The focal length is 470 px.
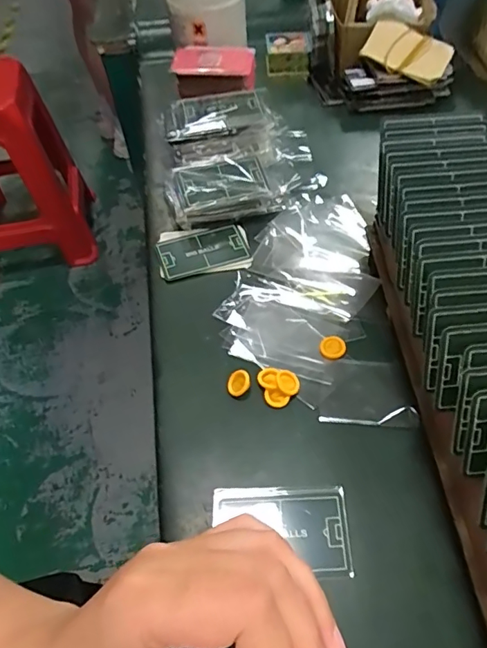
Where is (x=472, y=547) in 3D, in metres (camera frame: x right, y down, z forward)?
(0.136, 0.133, 0.258)

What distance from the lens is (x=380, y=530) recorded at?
289mm

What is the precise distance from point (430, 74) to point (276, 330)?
388mm

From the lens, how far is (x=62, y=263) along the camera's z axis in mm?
1578

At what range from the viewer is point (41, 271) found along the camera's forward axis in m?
1.589

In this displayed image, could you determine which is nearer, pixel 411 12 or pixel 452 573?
pixel 452 573

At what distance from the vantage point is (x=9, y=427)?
1.219 m

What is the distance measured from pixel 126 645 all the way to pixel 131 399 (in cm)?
114.9

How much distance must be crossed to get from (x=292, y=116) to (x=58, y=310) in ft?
3.519

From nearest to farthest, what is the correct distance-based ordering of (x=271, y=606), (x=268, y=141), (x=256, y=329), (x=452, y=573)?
1. (x=271, y=606)
2. (x=452, y=573)
3. (x=256, y=329)
4. (x=268, y=141)

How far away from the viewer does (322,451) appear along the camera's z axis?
328mm

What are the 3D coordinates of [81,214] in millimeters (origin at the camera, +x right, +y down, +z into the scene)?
(-504, -330, 1569)

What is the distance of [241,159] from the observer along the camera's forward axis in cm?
51.2

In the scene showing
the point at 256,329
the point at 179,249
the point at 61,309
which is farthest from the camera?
the point at 61,309

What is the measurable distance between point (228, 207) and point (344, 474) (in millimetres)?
285

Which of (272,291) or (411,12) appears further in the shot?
(411,12)

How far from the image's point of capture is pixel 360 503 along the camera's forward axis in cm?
30.1

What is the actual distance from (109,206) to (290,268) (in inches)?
57.69

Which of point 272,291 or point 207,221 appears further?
point 207,221

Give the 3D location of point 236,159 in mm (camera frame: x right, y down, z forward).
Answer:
(-5, -162, 507)

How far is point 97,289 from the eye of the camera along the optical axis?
1.536 meters

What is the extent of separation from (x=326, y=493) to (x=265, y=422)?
2.79 inches

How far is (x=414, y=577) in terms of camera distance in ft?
0.882
